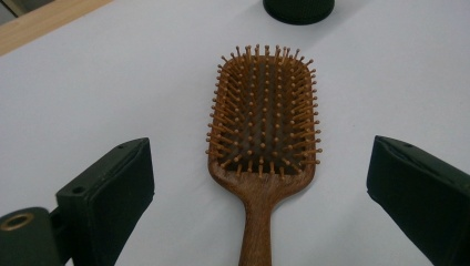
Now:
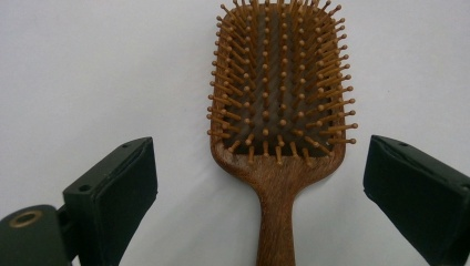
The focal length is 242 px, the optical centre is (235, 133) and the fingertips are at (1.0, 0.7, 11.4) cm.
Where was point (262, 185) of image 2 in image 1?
[247, 195]
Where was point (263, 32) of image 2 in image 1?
[251, 78]
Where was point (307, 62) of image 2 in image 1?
[285, 101]
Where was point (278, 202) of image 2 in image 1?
[259, 209]
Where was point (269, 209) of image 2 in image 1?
[252, 215]
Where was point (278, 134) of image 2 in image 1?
[261, 155]
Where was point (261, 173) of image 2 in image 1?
[246, 186]
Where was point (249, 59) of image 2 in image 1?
[240, 97]
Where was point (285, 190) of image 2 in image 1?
[265, 199]
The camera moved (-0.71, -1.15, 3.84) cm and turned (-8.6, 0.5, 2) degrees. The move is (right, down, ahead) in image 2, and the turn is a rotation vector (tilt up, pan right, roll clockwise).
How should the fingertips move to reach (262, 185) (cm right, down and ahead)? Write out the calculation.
Match in image 1: (247, 195)
Lens distortion: small
Corrected for the turn = (247, 195) rotated by (8.6, -0.5, -2) degrees = (246, 157)
Shift in y = 157 − 185 = -28 px
Pixels from centre = 157 − 133 = 24 px
Depth = (focal length × move down − pixels from centre × move ahead) ÷ shift = (242 × (-1.15) − 24 × 3.84) ÷ (-28) = (-278.3 − 92.16) ÷ (-28) = -370.46 ÷ (-28) = 13.2 cm
Right of the camera = (x − centre x) × depth ÷ focal length = (262 − 235) × 13.2 ÷ 242 = 1.5 cm
Down from the camera = (y − centre y) × depth ÷ focal length = (185 − 133) × 13.2 ÷ 242 = 2.8 cm
From the fingertips = (right, down, depth) − fingertips = (1.5, 2.8, 13.2) − (1.0, 0.7, 11.4) = (0.5, 2.1, 1.8) cm
Between the fingers? no
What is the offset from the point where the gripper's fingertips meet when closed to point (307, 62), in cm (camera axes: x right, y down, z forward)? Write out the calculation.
Match in image 1: (285, 101)
Lens distortion: small
Corrected for the turn = (285, 101) rotated by (8.6, -0.5, -2) degrees = (283, 61)
Shift in x = 283 − 307 = -24 px
Pixels from centre = 283 − 235 = 48 px
Depth = (focal length × move right − pixels from centre × move ahead) ÷ shift = (242 × (-0.71) − 48 × 3.84) ÷ (-24) = (-171.82 − 184.32) ÷ (-24) = -356.14 ÷ (-24) = 14.8 cm
Right of the camera = (x − centre x) × depth ÷ focal length = (307 − 235) × 14.8 ÷ 242 = 4.4 cm
Down from the camera = (y − centre y) × depth ÷ focal length = (62 − 133) × 14.8 ÷ 242 = -4.3 cm
From the fingertips = (right, down, depth) − fingertips = (4.4, -4.3, 14.8) − (1.0, 0.7, 11.4) = (3.4, -5.0, 3.4) cm
Between the fingers? no
